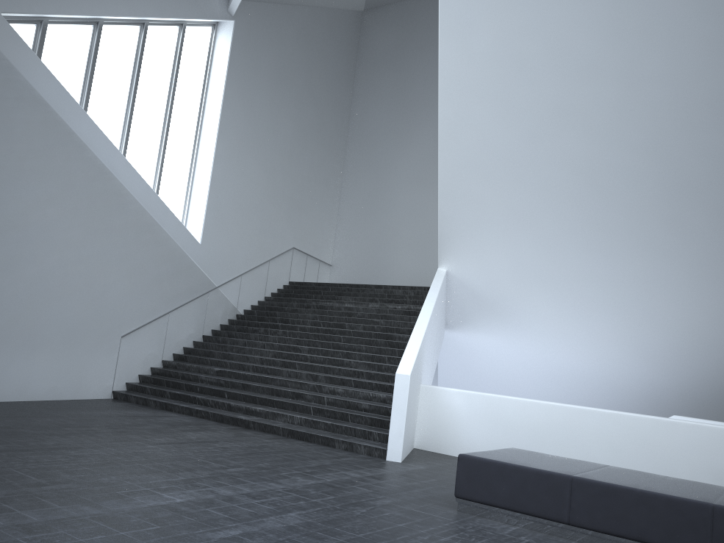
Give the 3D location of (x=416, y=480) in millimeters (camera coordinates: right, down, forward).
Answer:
(675, 2590, 8092)

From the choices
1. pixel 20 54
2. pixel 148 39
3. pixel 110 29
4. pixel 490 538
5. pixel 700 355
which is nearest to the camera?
pixel 490 538

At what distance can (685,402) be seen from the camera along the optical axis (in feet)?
43.6

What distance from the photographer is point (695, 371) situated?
12564mm

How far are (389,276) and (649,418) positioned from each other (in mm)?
13835

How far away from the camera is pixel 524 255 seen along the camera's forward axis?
13.4 m

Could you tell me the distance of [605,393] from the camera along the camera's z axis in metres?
14.7

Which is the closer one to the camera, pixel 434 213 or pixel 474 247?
pixel 474 247

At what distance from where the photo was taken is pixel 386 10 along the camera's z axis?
24761 millimetres

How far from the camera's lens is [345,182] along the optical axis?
80.1 feet

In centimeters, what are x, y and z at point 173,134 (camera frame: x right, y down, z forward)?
(-453, -329, 1560)

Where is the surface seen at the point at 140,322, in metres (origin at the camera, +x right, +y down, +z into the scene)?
(-4.77, 1.09, 13.99)

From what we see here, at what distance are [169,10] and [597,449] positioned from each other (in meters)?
12.2

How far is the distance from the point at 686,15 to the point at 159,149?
437 inches

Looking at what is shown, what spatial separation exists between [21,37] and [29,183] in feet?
8.68

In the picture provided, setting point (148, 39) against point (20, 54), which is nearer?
point (20, 54)

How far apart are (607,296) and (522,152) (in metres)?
3.40

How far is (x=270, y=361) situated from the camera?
13.9 meters

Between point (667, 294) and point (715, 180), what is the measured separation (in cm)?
267

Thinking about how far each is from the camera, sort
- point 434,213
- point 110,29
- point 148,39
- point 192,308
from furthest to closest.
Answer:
point 434,213 → point 192,308 → point 148,39 → point 110,29

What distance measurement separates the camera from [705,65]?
8.79m

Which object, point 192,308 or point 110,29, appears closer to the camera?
point 110,29

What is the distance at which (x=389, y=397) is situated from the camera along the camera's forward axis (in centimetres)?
1125
